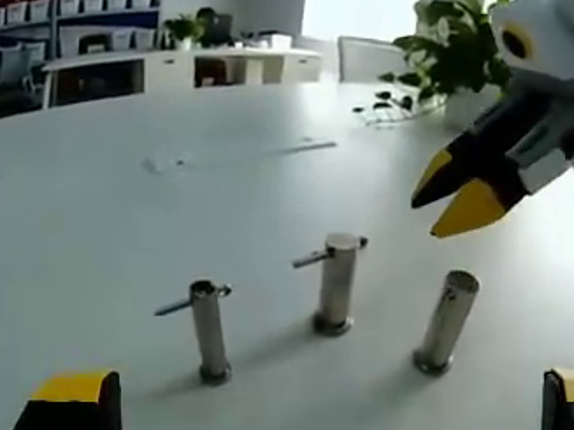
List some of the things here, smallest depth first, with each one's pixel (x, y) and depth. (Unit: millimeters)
1. metal cylinder: [204, 295], 159 mm
2. metal cylinder: [459, 293], 180 mm
3. metal cylinder: [339, 257], 205 mm
4. gray mesh chair: [360, 60], 1654 mm
5. green potted plant: [185, 30], 2737 mm
6. white storage bin: [120, 39], 3847 mm

